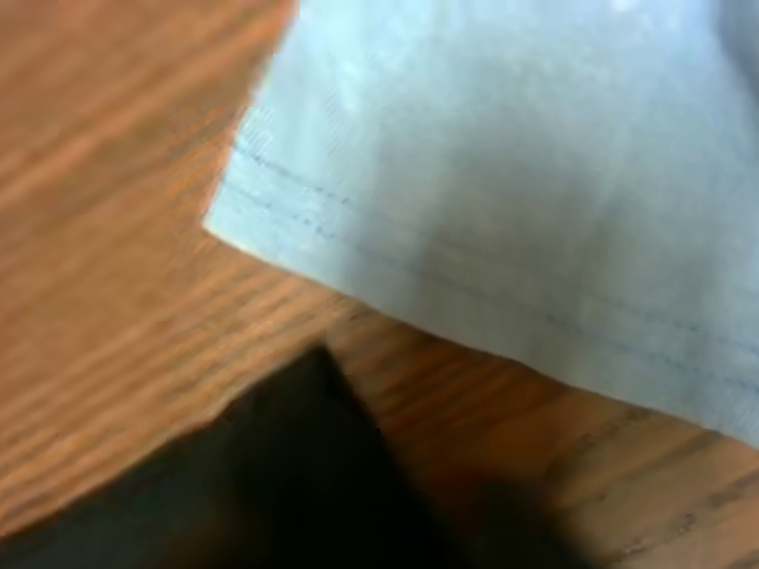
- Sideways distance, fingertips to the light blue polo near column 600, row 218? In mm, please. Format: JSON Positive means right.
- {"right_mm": 38}
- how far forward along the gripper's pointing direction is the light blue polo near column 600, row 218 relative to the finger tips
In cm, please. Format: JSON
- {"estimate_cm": 1.6}
